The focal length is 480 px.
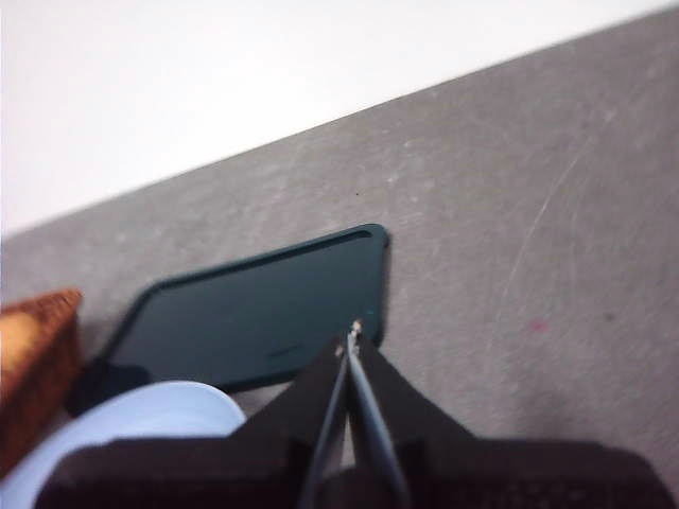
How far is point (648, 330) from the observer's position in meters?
0.246

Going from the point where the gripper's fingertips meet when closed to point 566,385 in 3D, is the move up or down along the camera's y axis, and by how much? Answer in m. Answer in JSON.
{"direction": "down", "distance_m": 0.036}

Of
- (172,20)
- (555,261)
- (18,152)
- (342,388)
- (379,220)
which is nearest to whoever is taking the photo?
(342,388)

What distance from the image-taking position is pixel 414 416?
86 mm

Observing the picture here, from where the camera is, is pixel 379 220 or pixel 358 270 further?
pixel 379 220

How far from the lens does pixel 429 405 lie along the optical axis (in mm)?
90

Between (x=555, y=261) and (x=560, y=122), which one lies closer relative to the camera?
(x=555, y=261)

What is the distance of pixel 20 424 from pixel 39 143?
0.643 meters

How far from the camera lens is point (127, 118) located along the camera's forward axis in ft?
2.572

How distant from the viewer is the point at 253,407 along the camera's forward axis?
12.16 inches

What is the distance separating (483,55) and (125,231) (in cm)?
56.9

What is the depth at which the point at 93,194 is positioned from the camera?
0.872 metres

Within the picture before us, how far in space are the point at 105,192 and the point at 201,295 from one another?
54.5cm

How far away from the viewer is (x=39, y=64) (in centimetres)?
74.7

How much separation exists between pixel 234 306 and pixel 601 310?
272 millimetres

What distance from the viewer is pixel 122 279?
1.814ft

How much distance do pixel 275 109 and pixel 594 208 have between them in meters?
0.540

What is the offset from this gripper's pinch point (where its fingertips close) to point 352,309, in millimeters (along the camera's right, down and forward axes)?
(2, 10, 218)

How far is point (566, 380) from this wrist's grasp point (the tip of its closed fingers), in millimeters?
164

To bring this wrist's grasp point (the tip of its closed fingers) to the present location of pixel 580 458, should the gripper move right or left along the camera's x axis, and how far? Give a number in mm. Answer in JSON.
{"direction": "right", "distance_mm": 26}

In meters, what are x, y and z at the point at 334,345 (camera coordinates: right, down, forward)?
(-0.003, 0.023, 0.120)

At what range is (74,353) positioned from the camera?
1.315 feet

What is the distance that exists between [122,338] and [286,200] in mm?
232

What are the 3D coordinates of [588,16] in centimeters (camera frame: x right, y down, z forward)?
(32.0, -31.6, 64.0)

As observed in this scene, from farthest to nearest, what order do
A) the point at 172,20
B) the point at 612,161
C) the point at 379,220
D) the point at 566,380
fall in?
the point at 172,20 > the point at 379,220 > the point at 612,161 > the point at 566,380

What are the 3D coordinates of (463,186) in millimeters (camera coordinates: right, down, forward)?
(105, -61, 436)

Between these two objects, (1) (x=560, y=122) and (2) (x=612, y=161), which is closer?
(2) (x=612, y=161)
